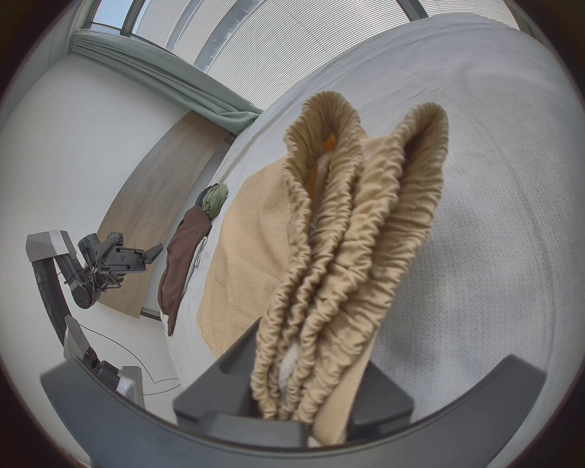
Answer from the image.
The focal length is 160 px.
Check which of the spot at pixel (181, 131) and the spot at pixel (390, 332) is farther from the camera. The spot at pixel (181, 131).
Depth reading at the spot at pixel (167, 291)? Approximately 39.2 centimetres.
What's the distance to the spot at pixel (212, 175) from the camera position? Approximately 103.4 centimetres.
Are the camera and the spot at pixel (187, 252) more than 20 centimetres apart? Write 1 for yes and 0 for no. 1
